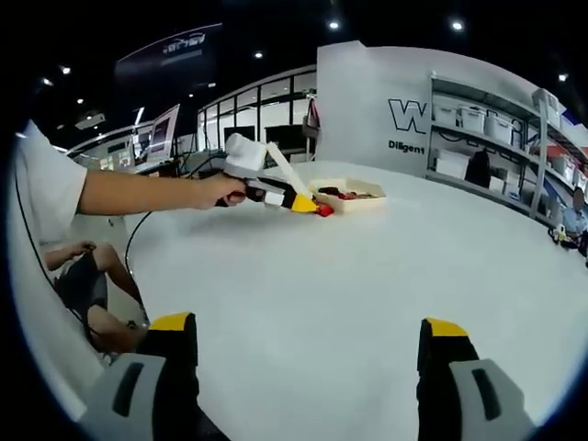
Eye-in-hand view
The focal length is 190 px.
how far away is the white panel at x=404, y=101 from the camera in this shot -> 195.0 centimetres
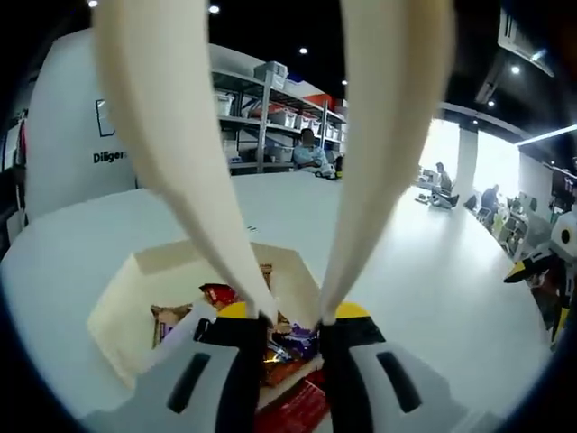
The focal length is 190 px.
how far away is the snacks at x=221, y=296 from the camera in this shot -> 14.2 centimetres
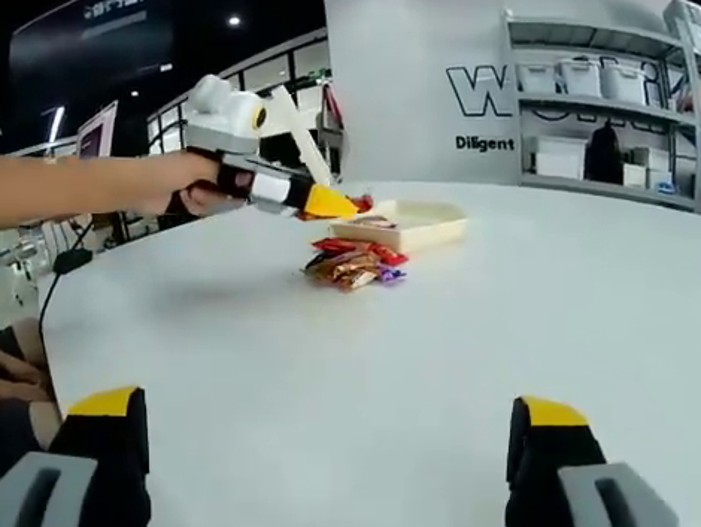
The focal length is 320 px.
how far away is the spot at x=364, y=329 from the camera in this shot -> 24.0 centimetres
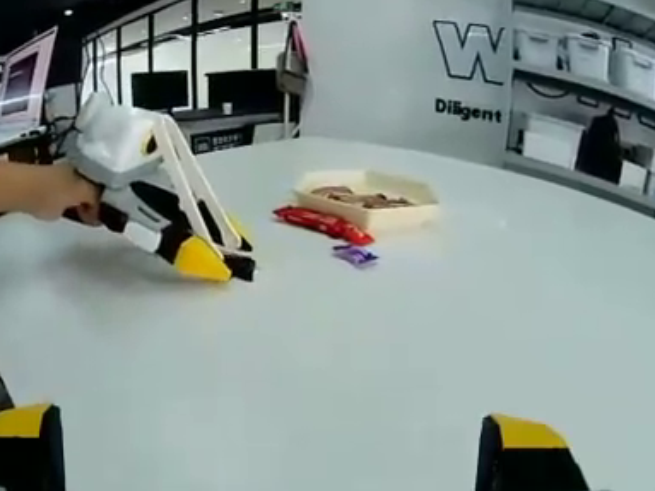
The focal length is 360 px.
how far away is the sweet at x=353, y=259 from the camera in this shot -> 35.9 centimetres
